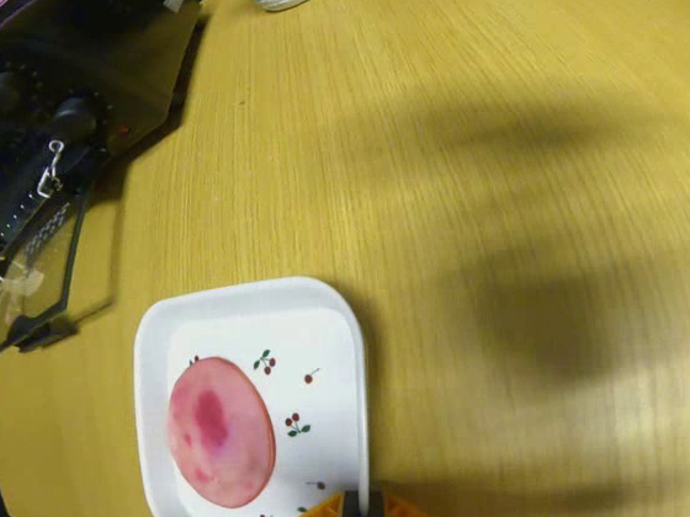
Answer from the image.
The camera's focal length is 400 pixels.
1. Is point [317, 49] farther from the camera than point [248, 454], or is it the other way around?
point [317, 49]
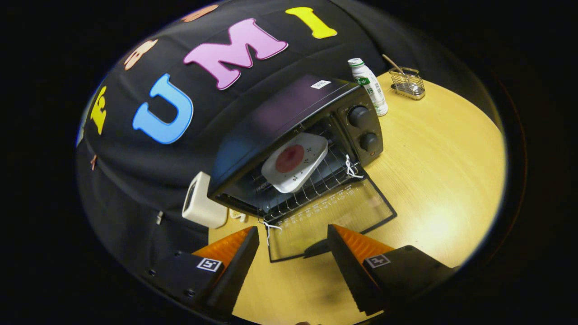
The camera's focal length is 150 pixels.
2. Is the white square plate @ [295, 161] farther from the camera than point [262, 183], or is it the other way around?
point [262, 183]
